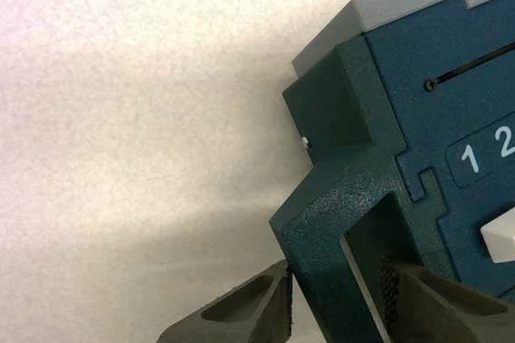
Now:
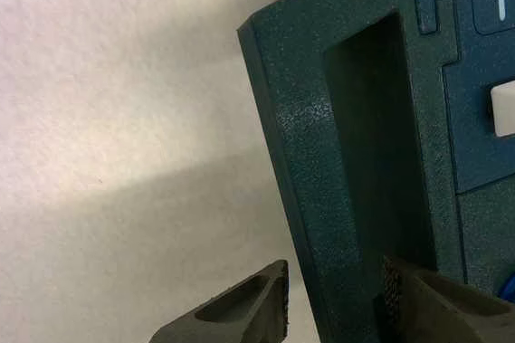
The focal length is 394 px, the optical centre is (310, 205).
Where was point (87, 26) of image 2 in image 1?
[184, 140]
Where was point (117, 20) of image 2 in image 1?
[208, 138]
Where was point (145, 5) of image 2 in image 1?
[232, 129]
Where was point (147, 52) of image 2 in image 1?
[226, 164]
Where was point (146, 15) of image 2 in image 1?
[231, 137]
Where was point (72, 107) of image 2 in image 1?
[156, 200]
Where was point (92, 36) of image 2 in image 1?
[186, 147]
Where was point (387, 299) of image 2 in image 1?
on the gripper
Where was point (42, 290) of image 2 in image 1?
out of view
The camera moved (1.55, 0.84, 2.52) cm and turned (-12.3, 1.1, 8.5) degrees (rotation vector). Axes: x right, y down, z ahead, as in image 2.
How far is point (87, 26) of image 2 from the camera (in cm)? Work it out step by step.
Same point in image 1: (184, 140)
Lens distortion: small
Corrected for the turn = (184, 140) rotated by (12.3, -1.1, -8.5) degrees = (153, 70)
Disparity in x = 153 - 87 = 66 px
Pixels from centre = 153 - 310 = -157 px
Depth = (focal length * move right - pixels from centre * move ahead) / disparity = (394 * 1.55 - (-157) * 2.52) / 66 = (610.7 - (-395.64)) / 66 = 1006.34 / 66 = 15.2 cm
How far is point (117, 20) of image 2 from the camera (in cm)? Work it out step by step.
Same point in image 1: (208, 138)
Lens distortion: small
Corrected for the turn = (208, 138) rotated by (12.3, -1.1, -8.5) degrees = (178, 64)
Disparity in x = 178 - 117 = 61 px
Pixels from centre = 178 - 310 = -132 px
Depth = (focal length * move right - pixels from centre * move ahead) / disparity = (394 * 1.55 - (-132) * 2.52) / 61 = (610.7 - (-332.64)) / 61 = 943.34 / 61 = 15.5 cm
